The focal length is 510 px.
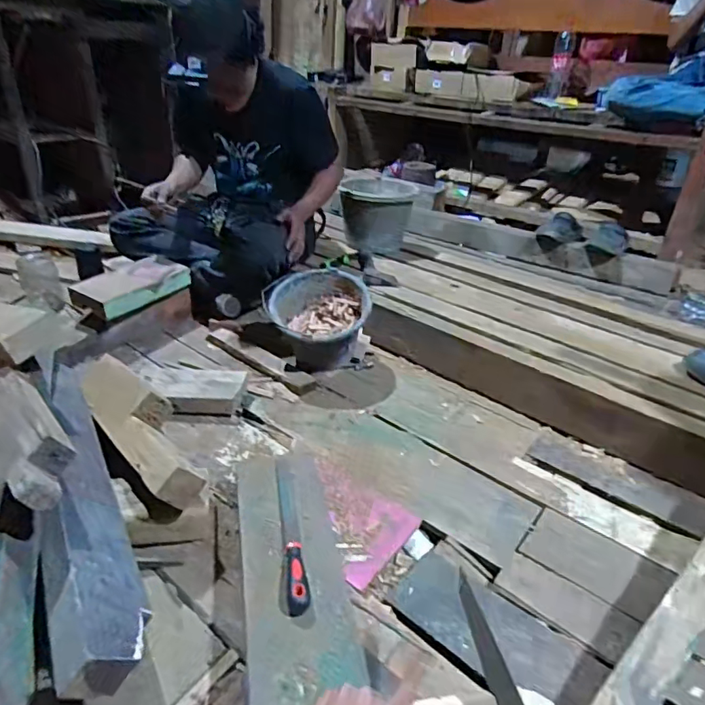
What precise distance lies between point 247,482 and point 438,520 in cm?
36.2

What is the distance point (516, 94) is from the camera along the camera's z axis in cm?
219.0

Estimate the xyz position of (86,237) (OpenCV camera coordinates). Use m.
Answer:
(-0.877, -0.379, 1.683)

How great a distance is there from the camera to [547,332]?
1333 millimetres

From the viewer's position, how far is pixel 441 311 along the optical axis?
4.551 ft

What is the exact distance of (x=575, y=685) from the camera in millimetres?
726

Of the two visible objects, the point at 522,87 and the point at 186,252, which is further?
the point at 522,87

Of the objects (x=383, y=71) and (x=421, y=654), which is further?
(x=383, y=71)

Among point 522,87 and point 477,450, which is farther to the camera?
point 522,87

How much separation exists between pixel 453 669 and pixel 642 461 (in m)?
0.596

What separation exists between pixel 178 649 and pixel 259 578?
0.516ft

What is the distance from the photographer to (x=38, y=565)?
2.046 ft

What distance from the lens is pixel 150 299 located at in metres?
1.325

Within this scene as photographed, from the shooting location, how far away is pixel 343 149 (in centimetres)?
255.3

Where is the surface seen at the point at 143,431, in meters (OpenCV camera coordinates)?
(-0.359, 0.136, 0.880)

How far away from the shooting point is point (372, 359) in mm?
1348

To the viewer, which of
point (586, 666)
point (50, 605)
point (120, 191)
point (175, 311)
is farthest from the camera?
point (120, 191)

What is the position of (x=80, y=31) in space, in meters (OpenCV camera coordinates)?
(-0.954, -1.128, 1.795)

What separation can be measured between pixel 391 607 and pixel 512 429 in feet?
1.662

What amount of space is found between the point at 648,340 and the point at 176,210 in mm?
1341

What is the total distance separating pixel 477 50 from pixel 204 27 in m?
1.586

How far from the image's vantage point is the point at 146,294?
1.311 m

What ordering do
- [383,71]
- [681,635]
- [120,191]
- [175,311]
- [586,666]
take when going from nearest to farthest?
[681,635] < [586,666] < [175,311] < [120,191] < [383,71]
